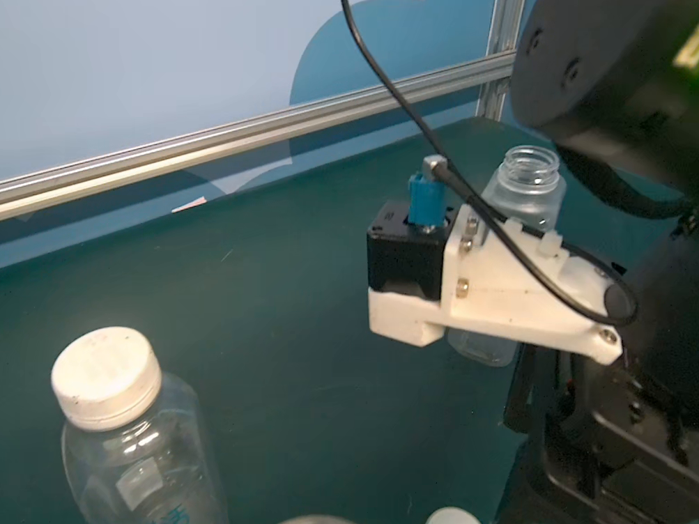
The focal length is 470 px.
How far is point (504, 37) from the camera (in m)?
0.75
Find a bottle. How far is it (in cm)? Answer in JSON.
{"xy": [139, 464], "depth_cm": 17.4}
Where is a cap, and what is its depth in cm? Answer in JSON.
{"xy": [106, 368], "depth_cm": 17.1}
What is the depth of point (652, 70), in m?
0.09
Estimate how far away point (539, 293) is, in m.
0.15
